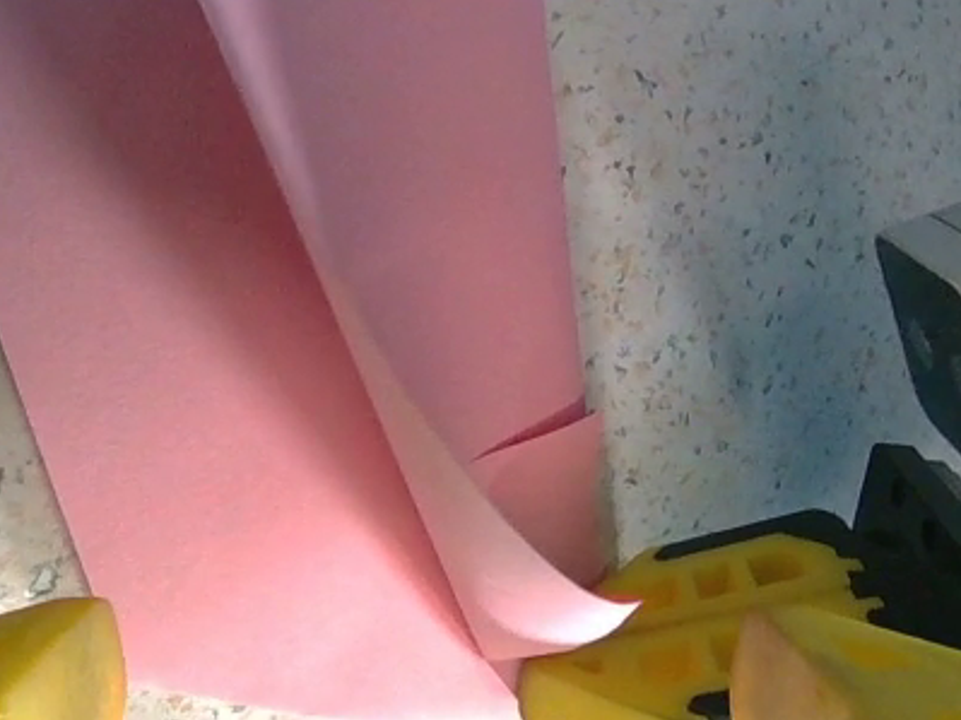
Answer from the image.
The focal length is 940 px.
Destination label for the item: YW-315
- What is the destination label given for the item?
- The destination label is YW-315.
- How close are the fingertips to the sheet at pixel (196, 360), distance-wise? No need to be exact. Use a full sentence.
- Measured at the fingertips, my distance to the sheet at pixel (196, 360) is 6 cm.
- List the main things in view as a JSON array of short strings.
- ["folded pink sheet material", "pale speckled surface", "yellow gripper parts", "black mechanical parts"]
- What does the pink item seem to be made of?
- Paper or thin card
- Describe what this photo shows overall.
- Folded, curling pink material lies on a pale speckled surface, with light and shadow falling across it. Yellow and black gripper parts show along the bottom and right side of the view.
